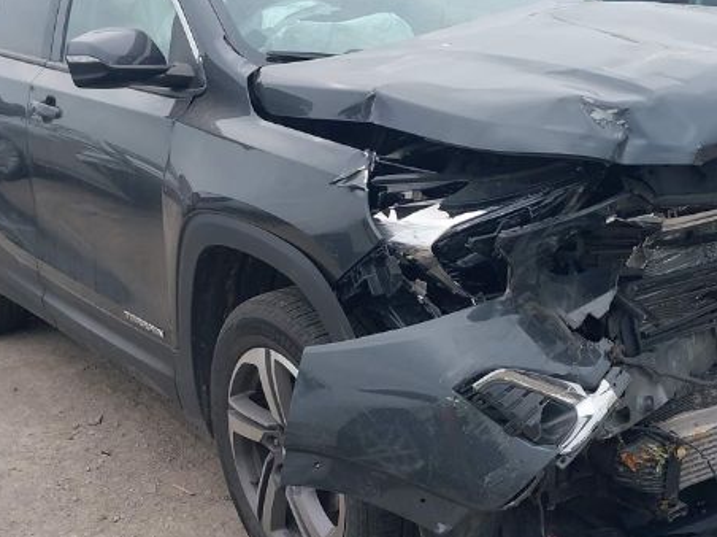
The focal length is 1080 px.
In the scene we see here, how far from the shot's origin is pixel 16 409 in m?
4.85

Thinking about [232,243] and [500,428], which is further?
[232,243]

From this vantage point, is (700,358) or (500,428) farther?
(700,358)

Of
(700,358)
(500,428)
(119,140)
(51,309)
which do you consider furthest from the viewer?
(51,309)

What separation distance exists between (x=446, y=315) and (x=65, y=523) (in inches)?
78.7

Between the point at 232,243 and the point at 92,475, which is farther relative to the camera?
the point at 92,475

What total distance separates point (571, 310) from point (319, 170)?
0.74 meters

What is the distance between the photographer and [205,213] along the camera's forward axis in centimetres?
315

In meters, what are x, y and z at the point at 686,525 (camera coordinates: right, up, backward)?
(0.85, -0.66, -2.76)

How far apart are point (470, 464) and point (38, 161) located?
263 cm

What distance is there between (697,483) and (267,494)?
1.23 metres

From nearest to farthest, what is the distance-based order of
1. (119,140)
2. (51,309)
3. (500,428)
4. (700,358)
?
(500,428) < (700,358) < (119,140) < (51,309)

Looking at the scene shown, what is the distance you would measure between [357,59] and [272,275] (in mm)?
676

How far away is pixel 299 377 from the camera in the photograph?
2.50m

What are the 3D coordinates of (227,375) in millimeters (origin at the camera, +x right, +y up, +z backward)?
(-378, -310, -3209)

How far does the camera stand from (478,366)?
89.3 inches

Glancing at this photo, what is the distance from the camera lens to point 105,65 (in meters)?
3.22

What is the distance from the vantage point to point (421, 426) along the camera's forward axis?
2295 mm

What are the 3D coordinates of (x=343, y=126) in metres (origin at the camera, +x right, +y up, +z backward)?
(-0.04, 0.38, -2.87)

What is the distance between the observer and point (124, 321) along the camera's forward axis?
3.85 meters

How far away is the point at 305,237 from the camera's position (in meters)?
2.73

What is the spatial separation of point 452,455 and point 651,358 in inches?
24.8

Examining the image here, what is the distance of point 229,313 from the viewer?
10.8 ft
